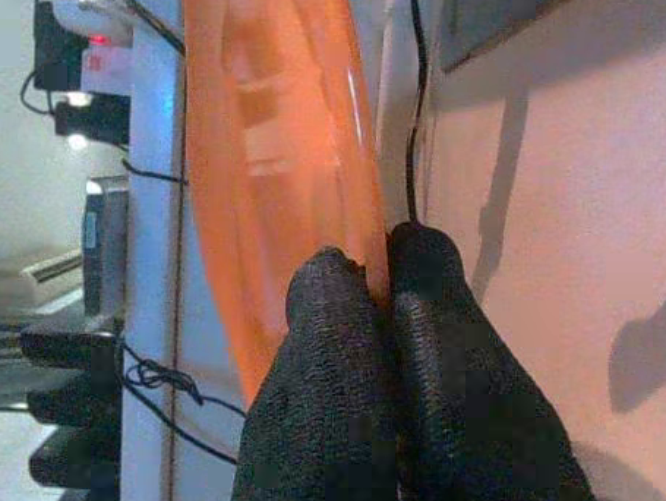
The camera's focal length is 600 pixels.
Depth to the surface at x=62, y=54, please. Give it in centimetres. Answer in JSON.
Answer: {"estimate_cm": 50.8}
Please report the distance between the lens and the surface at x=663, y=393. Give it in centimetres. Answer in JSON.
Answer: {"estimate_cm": 13.3}
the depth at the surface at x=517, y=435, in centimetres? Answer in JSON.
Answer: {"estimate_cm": 6.2}
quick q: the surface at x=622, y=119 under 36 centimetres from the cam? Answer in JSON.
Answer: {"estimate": true}
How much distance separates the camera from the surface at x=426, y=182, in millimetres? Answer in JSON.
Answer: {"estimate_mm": 437}
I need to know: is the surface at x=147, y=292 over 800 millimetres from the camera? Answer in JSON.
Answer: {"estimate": false}
